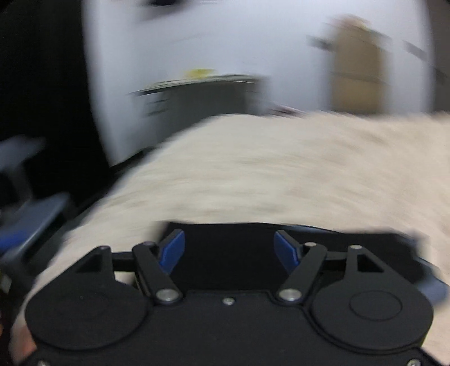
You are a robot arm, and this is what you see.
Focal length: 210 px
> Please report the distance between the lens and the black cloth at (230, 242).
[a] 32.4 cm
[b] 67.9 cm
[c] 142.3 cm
a
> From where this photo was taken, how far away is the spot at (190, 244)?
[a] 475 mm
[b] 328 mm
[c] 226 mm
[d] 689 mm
b
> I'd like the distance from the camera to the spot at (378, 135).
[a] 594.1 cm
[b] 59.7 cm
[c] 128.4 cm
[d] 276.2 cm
b
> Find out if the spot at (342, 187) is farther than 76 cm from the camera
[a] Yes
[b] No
b
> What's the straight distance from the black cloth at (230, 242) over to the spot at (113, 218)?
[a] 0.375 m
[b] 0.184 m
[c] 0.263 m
c
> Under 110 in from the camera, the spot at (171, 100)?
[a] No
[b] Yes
b
